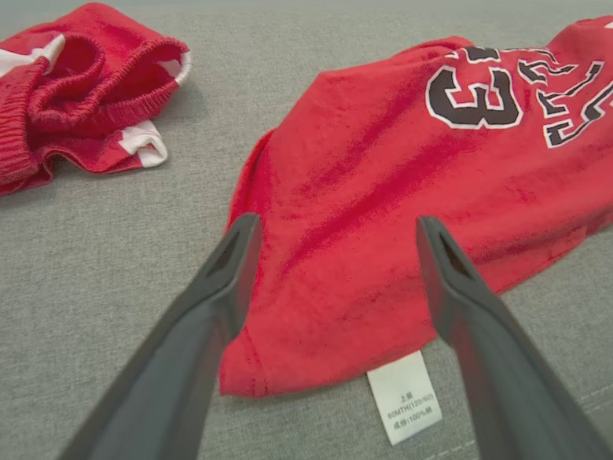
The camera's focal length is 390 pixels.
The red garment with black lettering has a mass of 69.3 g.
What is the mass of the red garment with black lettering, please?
69.3 g
How far is the spot at pixel [566, 5] from where the picture was taken (meters)? Digits only.
0.480
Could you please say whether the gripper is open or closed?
The gripper is open.
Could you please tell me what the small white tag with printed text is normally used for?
Showing garment size and material
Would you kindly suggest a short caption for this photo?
Gripper above red clothing on grey fabric
